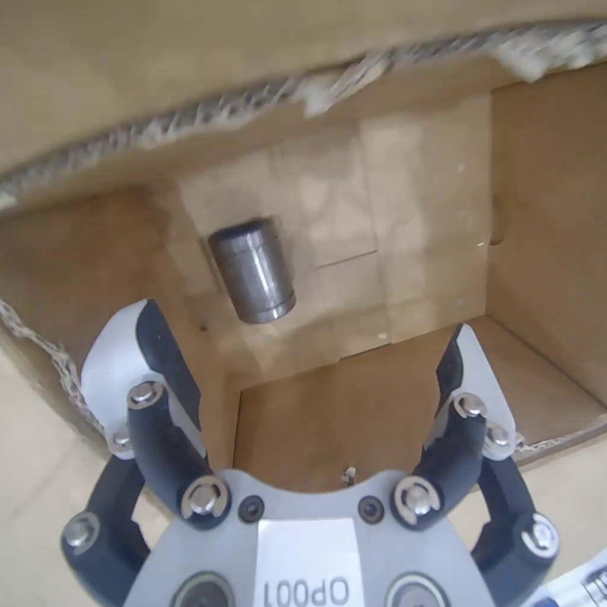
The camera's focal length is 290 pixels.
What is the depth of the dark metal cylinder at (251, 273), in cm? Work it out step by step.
Real size: about 4.8 cm
Edge pixels: (224, 283), (285, 262)
Apparent size = sqrt((285 - 224)^2 + (283 - 262)^2) = 65 px
Depth = focal length * real size / apparent size = 290 * 4.8 / 65 = 21.4 cm
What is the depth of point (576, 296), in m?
0.199
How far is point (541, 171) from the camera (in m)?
0.197
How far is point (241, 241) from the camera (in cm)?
19.2
